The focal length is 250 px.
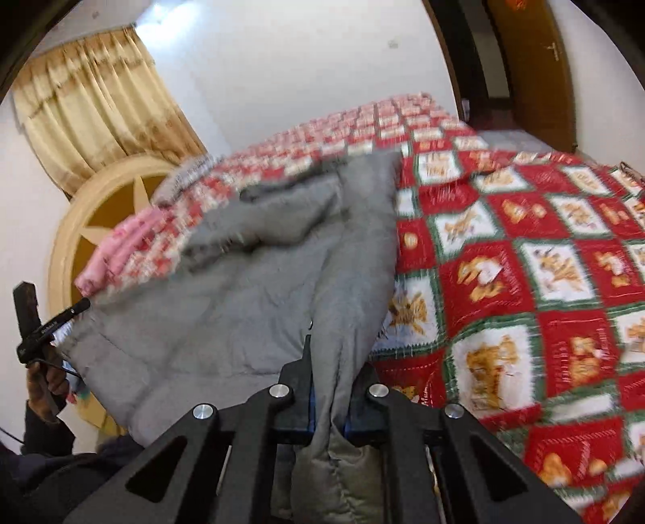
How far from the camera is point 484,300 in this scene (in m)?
0.183

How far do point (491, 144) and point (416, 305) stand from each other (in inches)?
90.15

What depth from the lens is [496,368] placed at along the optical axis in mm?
142

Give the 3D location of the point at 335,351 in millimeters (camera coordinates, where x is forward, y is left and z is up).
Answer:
(97, -4, -29)

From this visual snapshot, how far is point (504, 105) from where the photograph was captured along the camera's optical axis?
224.6cm

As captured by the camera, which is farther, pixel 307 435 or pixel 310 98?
pixel 310 98

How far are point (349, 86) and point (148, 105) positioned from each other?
1829 mm

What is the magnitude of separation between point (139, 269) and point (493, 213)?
0.985 m

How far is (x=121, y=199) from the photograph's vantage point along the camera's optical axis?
1242 mm

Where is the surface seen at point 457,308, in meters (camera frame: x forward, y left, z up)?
(0.200, -0.119, -0.027)

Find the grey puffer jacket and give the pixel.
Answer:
(258,282)

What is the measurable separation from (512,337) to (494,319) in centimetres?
2.3

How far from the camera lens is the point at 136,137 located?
1.304 meters

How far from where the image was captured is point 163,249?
71.5 centimetres

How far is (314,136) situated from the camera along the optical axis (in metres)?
0.941

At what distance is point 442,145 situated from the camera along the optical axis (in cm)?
46.7

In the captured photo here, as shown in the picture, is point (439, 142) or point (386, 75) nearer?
point (439, 142)

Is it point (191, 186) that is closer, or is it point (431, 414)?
point (431, 414)
